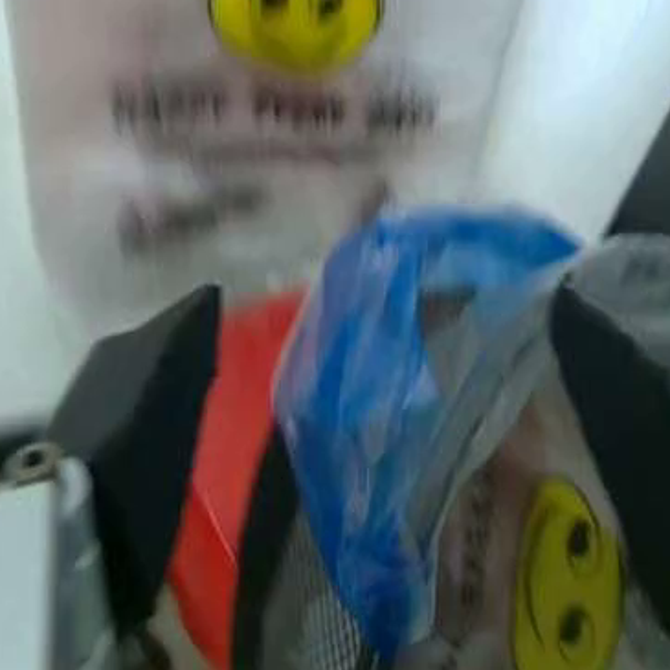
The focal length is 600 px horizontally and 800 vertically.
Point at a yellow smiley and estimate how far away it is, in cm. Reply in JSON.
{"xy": [292, 0], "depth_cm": 35.0}
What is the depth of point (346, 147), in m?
0.423
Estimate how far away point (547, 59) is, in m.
0.519
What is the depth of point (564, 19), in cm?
49.9
